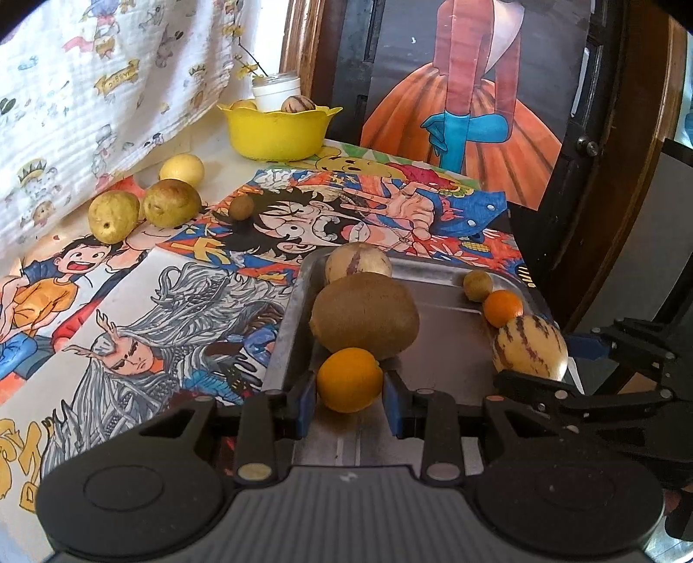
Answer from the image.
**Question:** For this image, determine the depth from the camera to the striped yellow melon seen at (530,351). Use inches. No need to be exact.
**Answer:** 7 inches

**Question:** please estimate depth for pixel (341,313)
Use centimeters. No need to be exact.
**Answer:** 18 centimeters

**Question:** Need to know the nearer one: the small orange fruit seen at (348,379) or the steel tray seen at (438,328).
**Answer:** the small orange fruit

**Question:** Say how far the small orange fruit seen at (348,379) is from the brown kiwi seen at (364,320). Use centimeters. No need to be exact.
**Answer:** 4 centimeters

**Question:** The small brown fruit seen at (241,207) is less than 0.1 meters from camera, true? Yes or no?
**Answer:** no

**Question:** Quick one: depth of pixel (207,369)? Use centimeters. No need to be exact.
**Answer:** 17 centimeters

